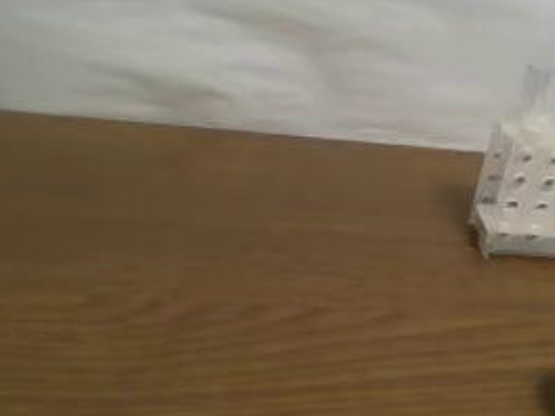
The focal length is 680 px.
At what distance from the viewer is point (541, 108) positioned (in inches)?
24.22

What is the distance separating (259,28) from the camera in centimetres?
59.5

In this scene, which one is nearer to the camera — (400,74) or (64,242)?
(64,242)

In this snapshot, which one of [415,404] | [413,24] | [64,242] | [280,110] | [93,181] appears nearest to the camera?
[415,404]

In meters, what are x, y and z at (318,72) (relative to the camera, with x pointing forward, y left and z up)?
(0.612, -0.038, 0.121)

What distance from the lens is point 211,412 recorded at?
33.5 cm

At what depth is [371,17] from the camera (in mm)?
587

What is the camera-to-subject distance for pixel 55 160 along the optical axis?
1.828 feet

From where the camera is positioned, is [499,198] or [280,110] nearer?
[499,198]

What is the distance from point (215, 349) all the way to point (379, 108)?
0.329 metres

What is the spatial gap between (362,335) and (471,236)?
6.11 inches

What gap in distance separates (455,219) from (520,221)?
0.210 feet

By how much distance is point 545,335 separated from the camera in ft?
1.331

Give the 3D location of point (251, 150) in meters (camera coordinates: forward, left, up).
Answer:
(0.603, 0.021, 0.050)

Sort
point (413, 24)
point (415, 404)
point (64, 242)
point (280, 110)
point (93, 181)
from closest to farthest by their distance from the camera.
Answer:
1. point (415, 404)
2. point (64, 242)
3. point (93, 181)
4. point (413, 24)
5. point (280, 110)

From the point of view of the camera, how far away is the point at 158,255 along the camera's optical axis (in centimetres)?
45.1

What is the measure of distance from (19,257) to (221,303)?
0.132 metres

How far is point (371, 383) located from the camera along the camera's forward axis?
359 millimetres

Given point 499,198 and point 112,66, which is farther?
point 112,66

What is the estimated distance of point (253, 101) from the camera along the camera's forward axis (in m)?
0.628

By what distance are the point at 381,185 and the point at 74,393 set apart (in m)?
0.309

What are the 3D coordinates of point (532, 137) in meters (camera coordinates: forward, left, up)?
(0.452, -0.175, 0.048)

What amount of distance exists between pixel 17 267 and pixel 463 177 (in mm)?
367
